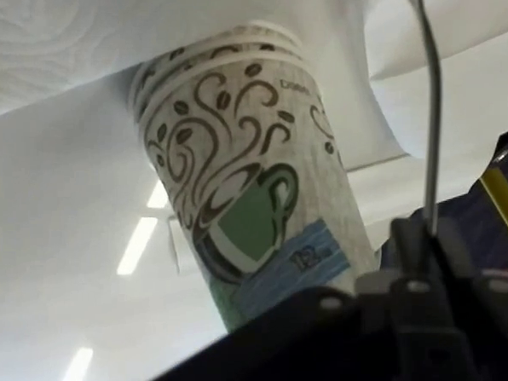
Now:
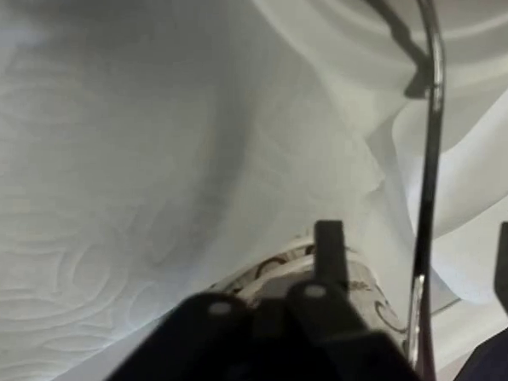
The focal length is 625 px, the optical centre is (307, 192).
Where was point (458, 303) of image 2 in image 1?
[403, 159]
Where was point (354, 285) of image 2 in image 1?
[295, 87]
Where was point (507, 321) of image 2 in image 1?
[447, 192]
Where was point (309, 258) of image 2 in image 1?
[261, 53]
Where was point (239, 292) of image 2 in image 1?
[192, 67]
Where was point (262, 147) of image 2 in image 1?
out of view
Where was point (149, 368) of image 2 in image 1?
on the gripper
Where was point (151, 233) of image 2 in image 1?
out of view
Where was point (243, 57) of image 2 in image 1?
out of view
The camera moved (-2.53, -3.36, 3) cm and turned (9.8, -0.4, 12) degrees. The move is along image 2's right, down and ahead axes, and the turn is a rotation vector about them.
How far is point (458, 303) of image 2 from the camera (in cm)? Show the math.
Same point in image 1: (403, 159)
Lens distortion: small
Without the rotation = (403, 159) rotated by (-9.8, 0.4, -12) degrees = (410, 246)
Shift in y = 246 - 303 = -57 px
Pixels from centre = 246 - 192 = 54 px
Depth = (focal length × move down - pixels from centre × move ahead) / shift = (625 × (-3.36) - 54 × 3) / (-57) = (-2100 - 162) / (-57) = -2262 / (-57) = 39.7 cm
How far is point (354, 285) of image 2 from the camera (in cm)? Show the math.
Same point in image 1: (295, 87)
Lens distortion: small
Without the rotation = (295, 87) rotated by (-9.8, 0.4, -12) degrees = (289, 198)
Shift in y = 198 - 285 = -87 px
Pixels from centre = 198 - 192 = 6 px
Depth = (focal length × move down - pixels from centre × move ahead) / shift = (625 × (-3.36) - 6 × 3) / (-87) = (-2100 - 18) / (-87) = -2118 / (-87) = 24.3 cm
